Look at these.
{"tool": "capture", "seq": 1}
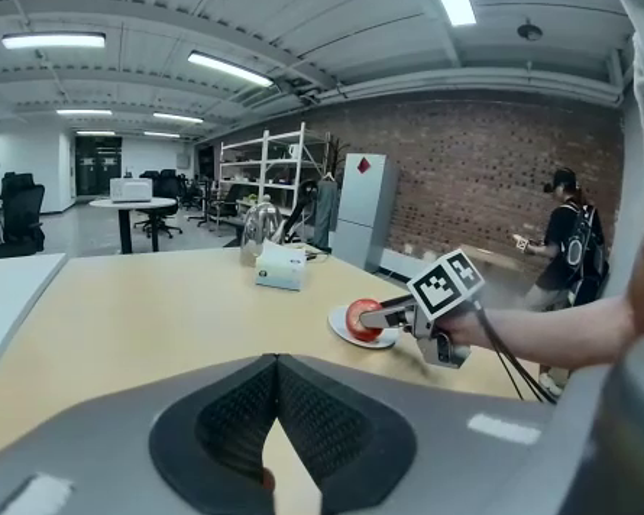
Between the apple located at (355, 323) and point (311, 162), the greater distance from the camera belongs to point (311, 162).
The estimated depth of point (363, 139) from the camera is 3.05 metres.
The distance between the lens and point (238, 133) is 4.96 metres.
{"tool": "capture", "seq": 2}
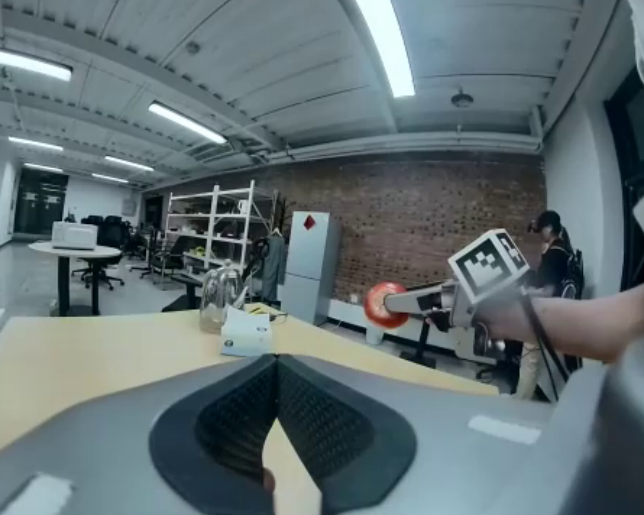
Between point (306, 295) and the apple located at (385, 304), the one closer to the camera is the apple located at (385, 304).
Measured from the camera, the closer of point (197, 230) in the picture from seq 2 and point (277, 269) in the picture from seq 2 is point (277, 269) in the picture from seq 2.
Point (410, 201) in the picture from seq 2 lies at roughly 2.80 metres from the camera.
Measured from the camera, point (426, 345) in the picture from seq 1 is 0.33 metres away.
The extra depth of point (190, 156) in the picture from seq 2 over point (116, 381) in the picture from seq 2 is 3.41 metres.
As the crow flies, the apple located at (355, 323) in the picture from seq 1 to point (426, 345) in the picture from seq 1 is 0.13 metres.
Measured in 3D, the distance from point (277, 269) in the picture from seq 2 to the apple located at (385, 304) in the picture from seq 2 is 2.75 metres.
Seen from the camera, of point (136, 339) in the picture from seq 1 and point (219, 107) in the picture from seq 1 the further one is point (219, 107) in the picture from seq 1.
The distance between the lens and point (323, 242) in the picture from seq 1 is 3.12 metres.
